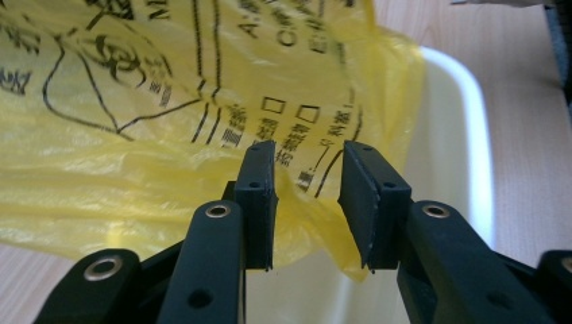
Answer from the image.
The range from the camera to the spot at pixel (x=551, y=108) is 262 millimetres.
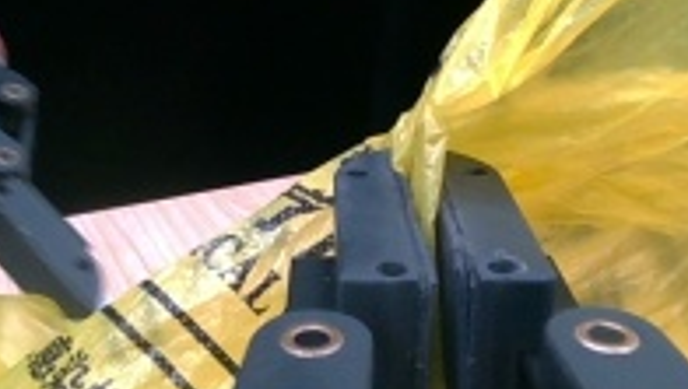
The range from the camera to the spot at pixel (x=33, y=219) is 176 millimetres.
